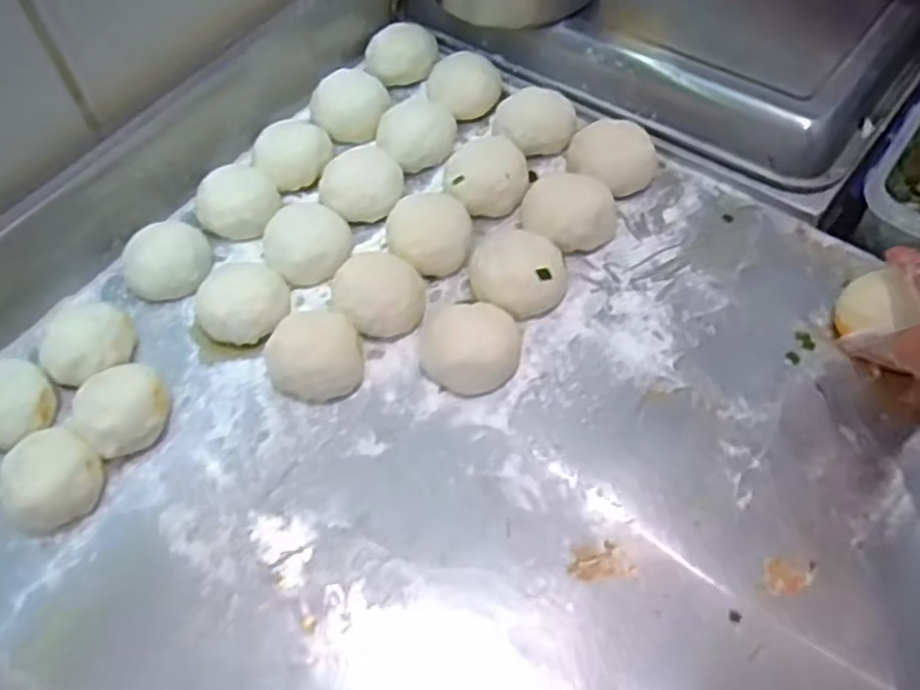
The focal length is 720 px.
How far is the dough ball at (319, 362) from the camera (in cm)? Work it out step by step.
Endpoints: (263, 356), (364, 356)
Actual size ≈ 7.7 cm
Size in pixels = 364 − 263 = 101 px
Distance from the camera = focal length × actual size / size in pixels = 720 × 7.7 / 101 = 54.9 cm
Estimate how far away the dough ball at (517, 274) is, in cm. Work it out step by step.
Endpoints: (468, 275), (568, 275)
Actual size ≈ 8.0 cm
Size in pixels = 568 − 468 = 100 px
Distance from the camera = focal length × actual size / size in pixels = 720 × 8.0 / 100 = 57.6 cm
